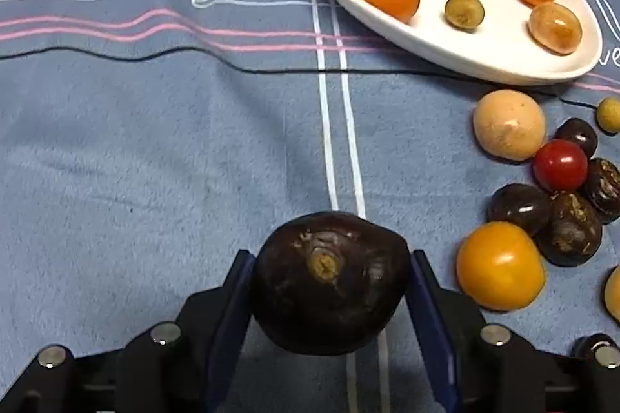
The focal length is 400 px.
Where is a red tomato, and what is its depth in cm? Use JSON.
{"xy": [560, 162], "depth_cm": 19.5}
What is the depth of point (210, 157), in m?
0.191
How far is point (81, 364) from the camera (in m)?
0.068
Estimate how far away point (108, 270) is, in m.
0.153
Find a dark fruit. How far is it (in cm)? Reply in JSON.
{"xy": [330, 276], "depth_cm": 10.4}
